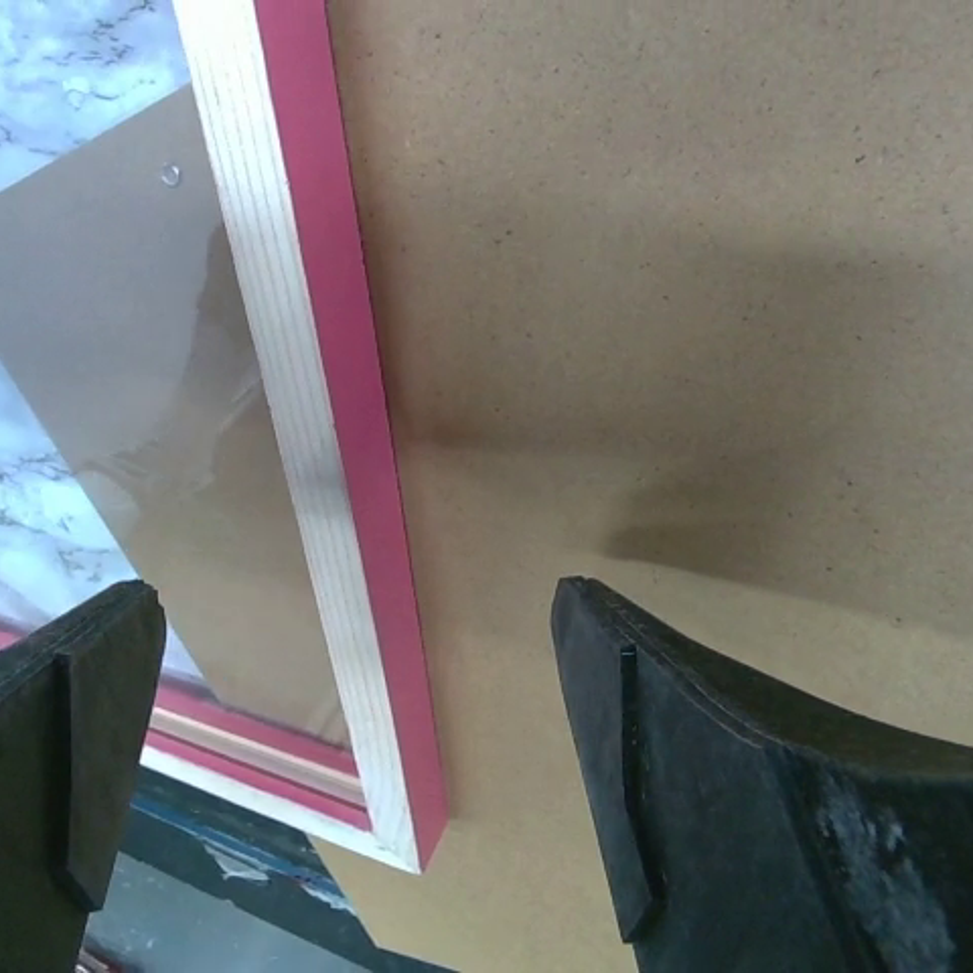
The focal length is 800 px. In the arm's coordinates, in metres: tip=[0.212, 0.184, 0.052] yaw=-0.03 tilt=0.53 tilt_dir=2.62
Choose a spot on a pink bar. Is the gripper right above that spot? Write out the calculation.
Pink bar: pixel (329, 207)
Where the gripper would land: (434, 496)
Error right in the picture ≈ -0.017 m
Error up in the picture ≈ 0.063 m
Picture right, in the arm's axes = (cos(yaw), sin(yaw)) = (cos(-0.03), sin(-0.03)) = (1.000, -0.030)
Picture up, in the arm's axes = (-sin(yaw), cos(yaw)) = (0.030, 1.000)
Move = error right × picture right + error up × picture up = -0.017 × (1.000, -0.030) + 0.063 × (0.030, 1.000) = (-0.015, 0.064) m
New position = tip + move = (0.212, 0.184) + (-0.015, 0.064) = (0.197, 0.248) m
Length of the move = √((-0.015)² + 0.064²) = 0.066 m
Lined up (within 0.02 m)? 0.066 ≥ 0.02, so no
